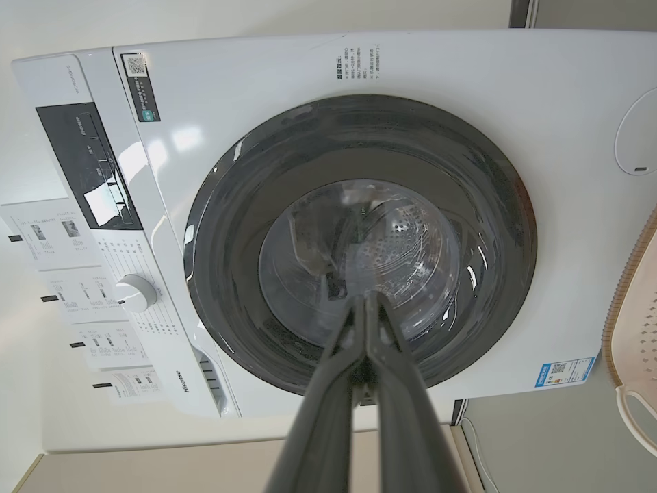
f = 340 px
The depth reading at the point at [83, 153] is 18.5 inches.
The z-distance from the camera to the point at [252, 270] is 20.1 inches.
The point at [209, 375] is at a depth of 24.7 inches.
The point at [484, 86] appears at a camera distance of 16.1 inches.
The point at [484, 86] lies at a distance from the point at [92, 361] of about 66.7 inches.
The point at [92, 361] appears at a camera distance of 56.8 inches.
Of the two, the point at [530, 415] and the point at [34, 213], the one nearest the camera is the point at [530, 415].
